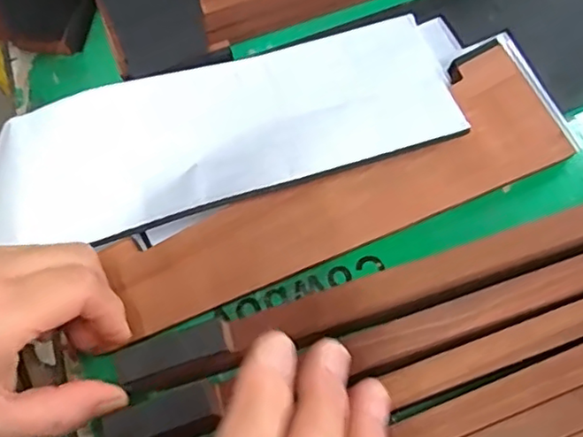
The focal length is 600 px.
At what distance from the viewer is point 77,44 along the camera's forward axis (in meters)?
0.413

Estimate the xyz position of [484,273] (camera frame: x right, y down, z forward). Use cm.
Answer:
(8.9, 2.6, 27.6)

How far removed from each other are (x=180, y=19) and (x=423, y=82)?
0.145 m

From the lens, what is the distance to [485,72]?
35.5 centimetres

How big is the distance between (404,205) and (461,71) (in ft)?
0.301

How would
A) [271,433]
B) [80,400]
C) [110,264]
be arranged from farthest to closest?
[110,264]
[80,400]
[271,433]

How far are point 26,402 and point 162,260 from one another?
0.101 metres

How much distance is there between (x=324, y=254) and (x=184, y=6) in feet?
0.509

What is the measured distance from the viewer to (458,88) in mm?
354

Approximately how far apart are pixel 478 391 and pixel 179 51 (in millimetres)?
247

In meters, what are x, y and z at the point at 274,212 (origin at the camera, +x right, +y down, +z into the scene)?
(-0.009, -0.003, 0.333)

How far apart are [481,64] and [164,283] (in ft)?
0.736

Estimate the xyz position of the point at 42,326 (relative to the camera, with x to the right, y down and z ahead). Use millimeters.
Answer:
(-101, 44, 247)

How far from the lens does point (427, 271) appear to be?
0.280m

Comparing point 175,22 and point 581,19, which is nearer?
point 175,22

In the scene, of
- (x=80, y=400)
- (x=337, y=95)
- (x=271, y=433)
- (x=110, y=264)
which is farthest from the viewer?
(x=337, y=95)

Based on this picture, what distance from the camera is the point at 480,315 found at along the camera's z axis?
0.271 m

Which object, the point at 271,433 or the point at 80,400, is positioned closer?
the point at 271,433

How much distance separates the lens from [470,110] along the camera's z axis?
0.349 meters

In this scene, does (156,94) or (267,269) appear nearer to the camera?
(267,269)

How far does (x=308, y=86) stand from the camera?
0.364 metres

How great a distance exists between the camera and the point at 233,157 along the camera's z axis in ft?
1.140

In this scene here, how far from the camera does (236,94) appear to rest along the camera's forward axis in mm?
366
